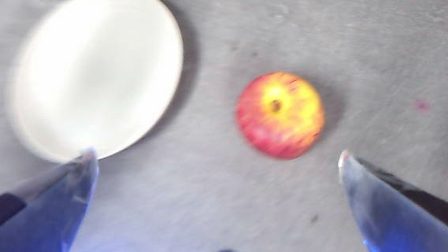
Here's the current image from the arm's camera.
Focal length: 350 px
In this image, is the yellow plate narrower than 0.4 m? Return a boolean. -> True
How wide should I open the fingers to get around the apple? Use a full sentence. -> The apple is roughly 0.070 m across.
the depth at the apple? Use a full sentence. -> Judging by eye, the apple is 0.276 m from the camera.
